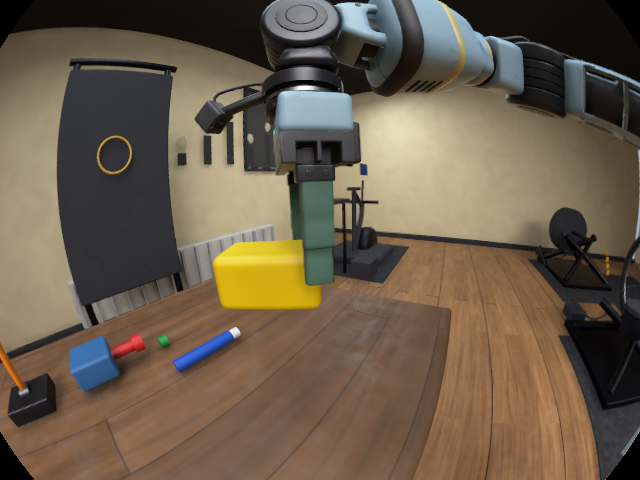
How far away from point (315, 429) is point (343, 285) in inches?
90.58

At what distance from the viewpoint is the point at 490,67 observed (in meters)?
0.139

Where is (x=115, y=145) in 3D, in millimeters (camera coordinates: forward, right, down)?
(924, -1312, -606)

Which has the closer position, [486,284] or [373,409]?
[373,409]

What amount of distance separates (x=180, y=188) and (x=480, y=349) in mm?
3314

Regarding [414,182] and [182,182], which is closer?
[182,182]

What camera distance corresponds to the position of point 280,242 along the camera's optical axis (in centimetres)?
20.9

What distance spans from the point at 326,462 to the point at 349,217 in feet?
16.936

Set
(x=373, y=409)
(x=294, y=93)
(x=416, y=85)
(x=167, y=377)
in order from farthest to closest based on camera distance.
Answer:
(x=167, y=377) > (x=373, y=409) > (x=416, y=85) > (x=294, y=93)

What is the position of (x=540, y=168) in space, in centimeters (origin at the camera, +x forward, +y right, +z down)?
(267.9, 425.5, -138.0)

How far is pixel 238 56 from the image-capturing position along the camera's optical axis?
2475 millimetres

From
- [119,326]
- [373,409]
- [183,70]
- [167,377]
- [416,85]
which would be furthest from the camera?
[183,70]

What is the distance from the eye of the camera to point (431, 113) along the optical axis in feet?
12.027

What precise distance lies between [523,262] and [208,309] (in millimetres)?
4142

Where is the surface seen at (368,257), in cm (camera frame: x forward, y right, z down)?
(273.5, 60.1, 21.7)

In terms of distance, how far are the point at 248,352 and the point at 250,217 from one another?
3.078 m

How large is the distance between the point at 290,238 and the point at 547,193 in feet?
17.227

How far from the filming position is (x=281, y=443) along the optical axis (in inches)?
8.00

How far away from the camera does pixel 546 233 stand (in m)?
2.847

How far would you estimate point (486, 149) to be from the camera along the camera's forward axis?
128.34 inches

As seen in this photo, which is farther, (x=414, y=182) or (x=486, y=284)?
(x=414, y=182)

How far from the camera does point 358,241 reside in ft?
10.839

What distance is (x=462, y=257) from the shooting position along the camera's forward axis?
3.108 metres
